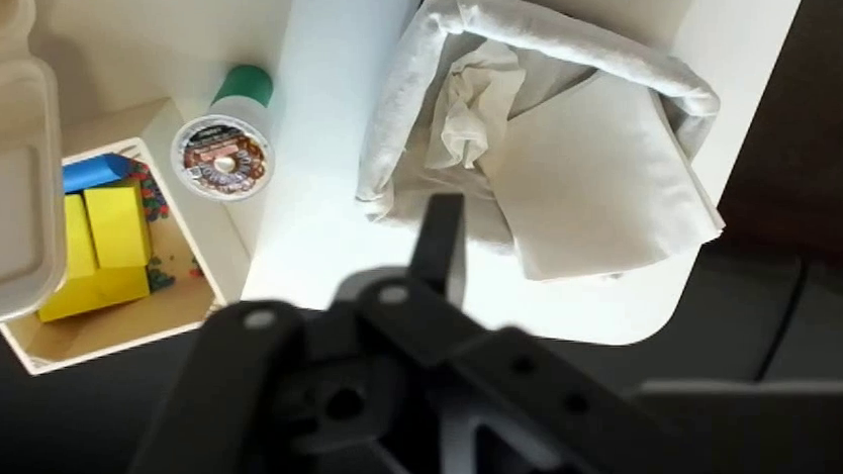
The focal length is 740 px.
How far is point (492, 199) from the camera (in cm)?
48.9
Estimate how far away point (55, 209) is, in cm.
39.2
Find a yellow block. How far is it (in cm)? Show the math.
Pixel: (115, 210)
Edges: (91, 232), (145, 221)
Size in pixels = √((145 − 91)² + (232 − 221)²) = 55 px
Actual size ≈ 3.4 cm
Depth = focal length × actual size / size in pixels = 740 × 3.4 / 55 = 45.7 cm
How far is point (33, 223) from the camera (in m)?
0.40
